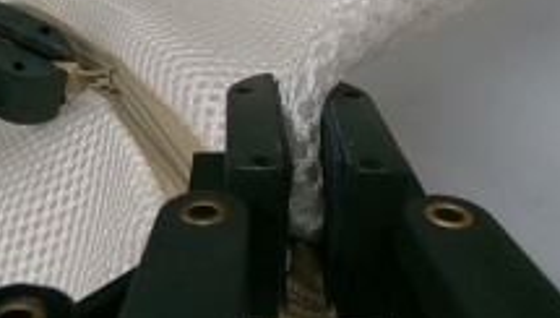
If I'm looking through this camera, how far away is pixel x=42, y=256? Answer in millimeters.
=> The camera is 154 millimeters from pixel x=42, y=256.
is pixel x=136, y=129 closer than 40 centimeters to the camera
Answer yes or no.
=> Yes
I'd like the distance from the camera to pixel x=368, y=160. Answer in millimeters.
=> Estimated at 79 millimeters.
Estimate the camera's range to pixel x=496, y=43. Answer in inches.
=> Around 7.9 inches.
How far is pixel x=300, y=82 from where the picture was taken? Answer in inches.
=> Maybe 4.2 inches.
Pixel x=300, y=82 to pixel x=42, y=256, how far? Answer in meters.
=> 0.094 meters
